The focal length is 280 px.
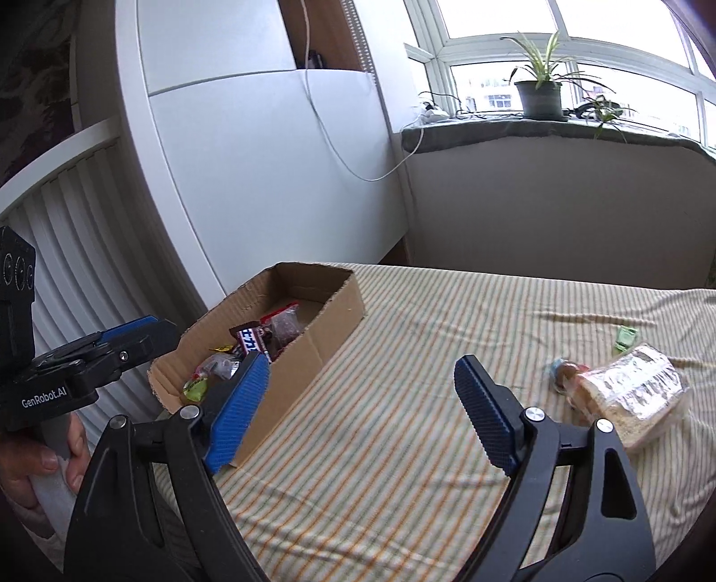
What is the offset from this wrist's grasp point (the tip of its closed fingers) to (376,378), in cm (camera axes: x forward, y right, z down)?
(13.7, 1.6, 5.9)

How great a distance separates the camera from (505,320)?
28.0cm

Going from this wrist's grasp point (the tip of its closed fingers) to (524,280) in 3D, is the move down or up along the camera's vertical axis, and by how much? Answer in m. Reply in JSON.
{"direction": "up", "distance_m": 0.040}

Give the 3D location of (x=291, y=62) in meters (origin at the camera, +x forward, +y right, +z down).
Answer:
(0.409, -0.135, -0.443)

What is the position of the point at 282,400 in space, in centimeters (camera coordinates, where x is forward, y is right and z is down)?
(24.4, -7.4, 11.3)

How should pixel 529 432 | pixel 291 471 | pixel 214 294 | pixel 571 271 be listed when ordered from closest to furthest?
pixel 529 432 < pixel 291 471 < pixel 214 294 < pixel 571 271

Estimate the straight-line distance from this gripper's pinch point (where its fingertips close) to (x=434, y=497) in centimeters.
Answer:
13.2

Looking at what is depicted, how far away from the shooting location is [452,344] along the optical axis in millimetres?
277

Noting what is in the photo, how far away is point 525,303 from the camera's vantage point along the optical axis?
29.1 centimetres

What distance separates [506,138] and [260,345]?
27.58 inches

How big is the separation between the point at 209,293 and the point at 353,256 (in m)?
0.38

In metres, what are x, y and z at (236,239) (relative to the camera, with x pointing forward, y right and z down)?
(0.398, -0.193, -0.068)

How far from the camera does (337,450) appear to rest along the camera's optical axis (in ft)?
0.67

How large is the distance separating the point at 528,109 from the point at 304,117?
0.59 meters

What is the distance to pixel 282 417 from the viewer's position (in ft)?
0.80

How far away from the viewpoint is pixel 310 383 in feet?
0.91

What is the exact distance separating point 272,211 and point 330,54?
1.897ft

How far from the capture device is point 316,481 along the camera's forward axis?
0.18 m

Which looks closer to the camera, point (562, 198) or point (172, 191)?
point (172, 191)

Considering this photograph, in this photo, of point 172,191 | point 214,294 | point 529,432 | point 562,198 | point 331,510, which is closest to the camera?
point 529,432

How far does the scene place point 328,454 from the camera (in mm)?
202

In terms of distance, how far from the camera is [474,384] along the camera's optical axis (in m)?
0.09

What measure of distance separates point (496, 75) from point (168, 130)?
1.44m

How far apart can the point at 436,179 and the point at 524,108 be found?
356mm

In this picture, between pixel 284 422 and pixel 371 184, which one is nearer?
pixel 284 422

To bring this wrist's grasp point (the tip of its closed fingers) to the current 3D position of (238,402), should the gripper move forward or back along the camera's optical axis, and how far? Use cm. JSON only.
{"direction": "back", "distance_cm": 4.9}
